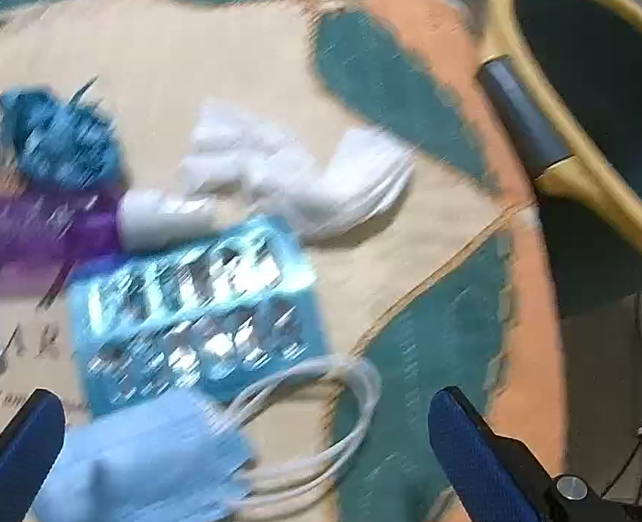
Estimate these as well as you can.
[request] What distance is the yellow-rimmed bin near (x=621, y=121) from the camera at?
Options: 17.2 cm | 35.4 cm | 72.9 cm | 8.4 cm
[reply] 35.4 cm
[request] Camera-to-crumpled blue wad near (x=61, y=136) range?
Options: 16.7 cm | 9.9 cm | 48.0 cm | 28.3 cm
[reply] 16.7 cm
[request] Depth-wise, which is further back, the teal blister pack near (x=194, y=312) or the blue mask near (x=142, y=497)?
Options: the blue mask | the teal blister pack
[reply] the teal blister pack
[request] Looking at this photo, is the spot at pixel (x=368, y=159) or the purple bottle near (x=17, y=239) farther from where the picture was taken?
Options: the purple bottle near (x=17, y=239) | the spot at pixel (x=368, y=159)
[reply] the spot at pixel (x=368, y=159)
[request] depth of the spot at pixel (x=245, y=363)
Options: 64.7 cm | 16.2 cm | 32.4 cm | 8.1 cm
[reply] 16.2 cm
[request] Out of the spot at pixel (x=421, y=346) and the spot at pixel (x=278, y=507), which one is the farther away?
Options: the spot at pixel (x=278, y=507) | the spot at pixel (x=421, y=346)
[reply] the spot at pixel (x=421, y=346)
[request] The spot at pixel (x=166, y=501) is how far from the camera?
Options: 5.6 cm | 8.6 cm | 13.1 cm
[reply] 13.1 cm
